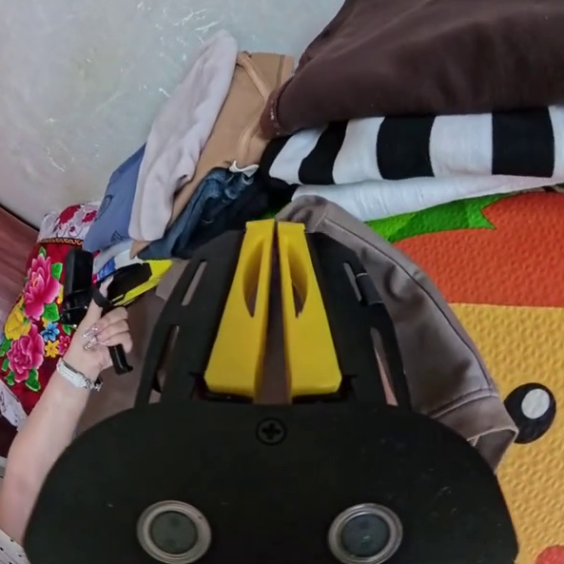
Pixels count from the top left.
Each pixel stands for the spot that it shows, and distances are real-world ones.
How far would I have to move to get from point (323, 145) to point (362, 415) in a straight line?

approx. 232 millimetres

What's the camera depth reading for point (473, 83)?

approx. 110 millimetres

Tell me how far into the scene point (375, 59) sits, measured from the camera.

approx. 157 millimetres

